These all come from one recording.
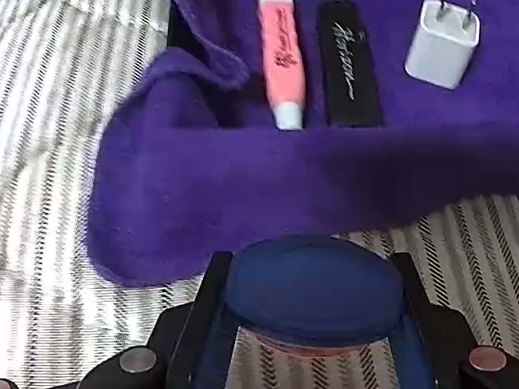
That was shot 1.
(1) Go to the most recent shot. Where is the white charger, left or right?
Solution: right
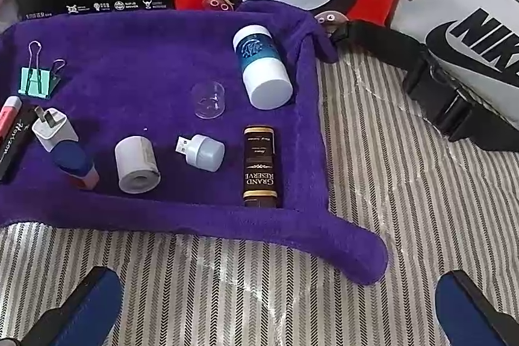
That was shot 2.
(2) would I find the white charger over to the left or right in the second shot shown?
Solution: left
